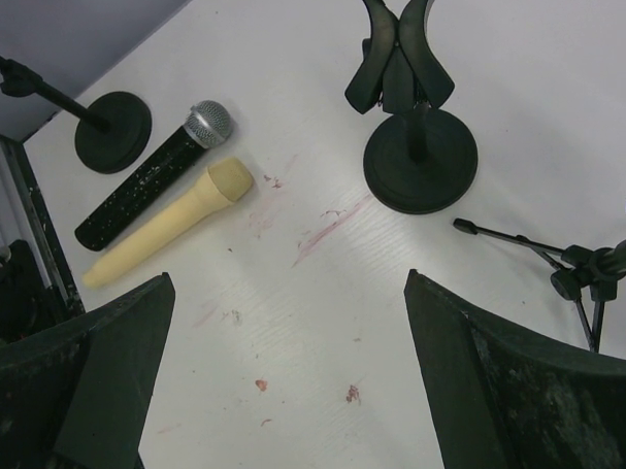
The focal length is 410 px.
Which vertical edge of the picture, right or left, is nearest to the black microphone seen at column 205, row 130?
left
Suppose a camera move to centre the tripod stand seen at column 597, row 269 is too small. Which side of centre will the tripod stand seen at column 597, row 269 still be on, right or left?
right
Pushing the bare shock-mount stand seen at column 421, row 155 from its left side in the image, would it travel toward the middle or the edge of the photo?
the edge
